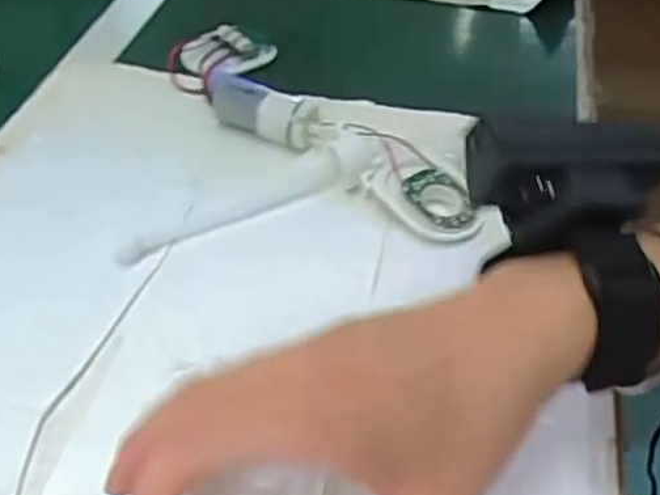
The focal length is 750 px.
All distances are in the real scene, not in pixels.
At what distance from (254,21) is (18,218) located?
32.1 cm

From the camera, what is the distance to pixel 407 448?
0.706 feet

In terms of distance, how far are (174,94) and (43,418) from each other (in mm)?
227

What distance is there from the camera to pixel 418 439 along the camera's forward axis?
21.6cm

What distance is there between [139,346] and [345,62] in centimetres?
40.0

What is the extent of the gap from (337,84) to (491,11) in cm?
18.0

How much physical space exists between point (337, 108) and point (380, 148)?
0.217 feet

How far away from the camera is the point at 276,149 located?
0.426 meters

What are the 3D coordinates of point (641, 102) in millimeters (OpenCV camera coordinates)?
(428, -199, 1022)

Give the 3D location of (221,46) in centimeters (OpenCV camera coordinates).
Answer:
(-7.0, -13.1, 49.0)

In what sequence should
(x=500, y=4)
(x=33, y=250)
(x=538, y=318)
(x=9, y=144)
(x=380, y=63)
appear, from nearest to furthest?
1. (x=538, y=318)
2. (x=33, y=250)
3. (x=9, y=144)
4. (x=500, y=4)
5. (x=380, y=63)

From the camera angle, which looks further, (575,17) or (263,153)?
(575,17)

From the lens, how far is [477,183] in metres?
0.259

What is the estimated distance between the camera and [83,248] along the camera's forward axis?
37.2 cm

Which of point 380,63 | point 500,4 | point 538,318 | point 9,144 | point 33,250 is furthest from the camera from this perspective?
point 380,63

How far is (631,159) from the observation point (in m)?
0.249

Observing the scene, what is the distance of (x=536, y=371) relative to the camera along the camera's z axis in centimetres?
22.9

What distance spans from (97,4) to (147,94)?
0.223 metres

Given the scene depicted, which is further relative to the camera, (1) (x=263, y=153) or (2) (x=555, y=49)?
(2) (x=555, y=49)

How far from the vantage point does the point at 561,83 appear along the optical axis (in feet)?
2.106

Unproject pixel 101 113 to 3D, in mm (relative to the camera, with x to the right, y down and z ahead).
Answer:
(-133, -78, 442)

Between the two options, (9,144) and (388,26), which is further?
(388,26)

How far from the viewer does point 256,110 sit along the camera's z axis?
42.9 centimetres
